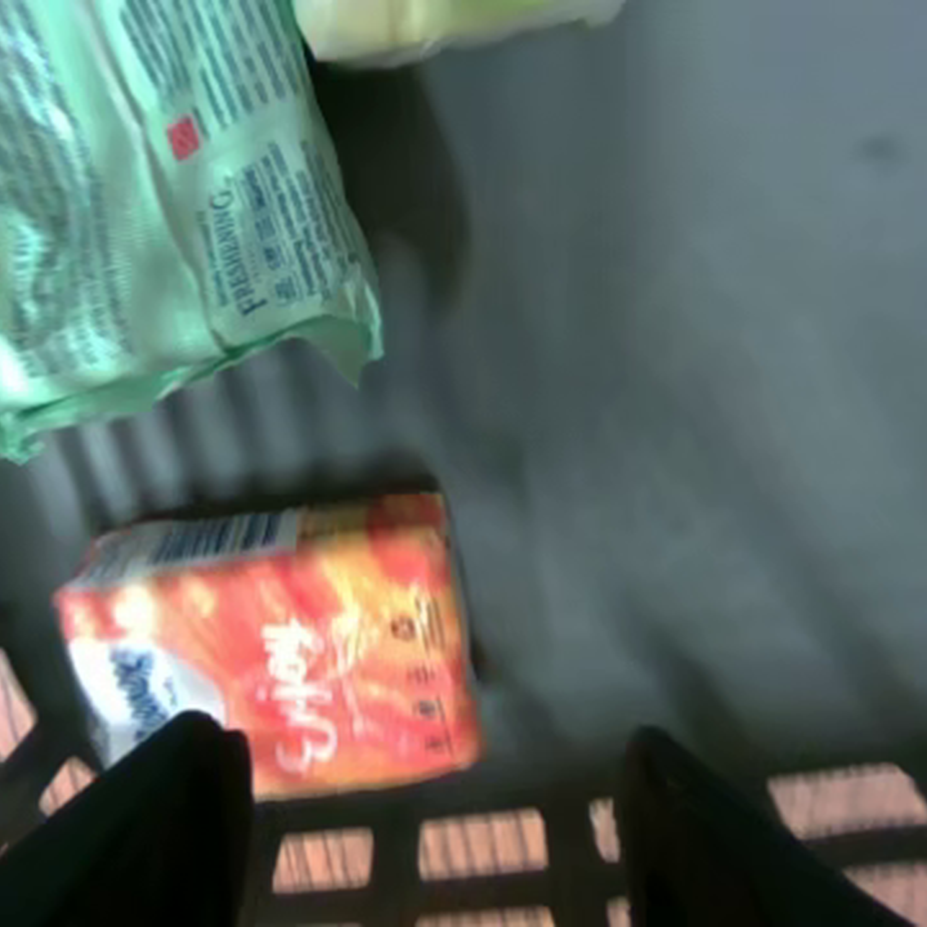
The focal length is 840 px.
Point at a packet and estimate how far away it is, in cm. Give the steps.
Location: (269, 619)
Edges: (78, 676), (462, 633)
Size in pixels = √((462 - 78)² + (676 - 633)²) = 386 px
True size ≈ 7.5 cm
Depth = focal length · true size / size in pixels = 840 · 7.5 / 386 = 16.3 cm
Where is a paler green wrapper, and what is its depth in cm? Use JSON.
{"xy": [142, 240], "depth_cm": 12.6}
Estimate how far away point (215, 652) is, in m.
0.16
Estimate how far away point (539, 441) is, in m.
0.17
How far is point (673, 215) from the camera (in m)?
0.15
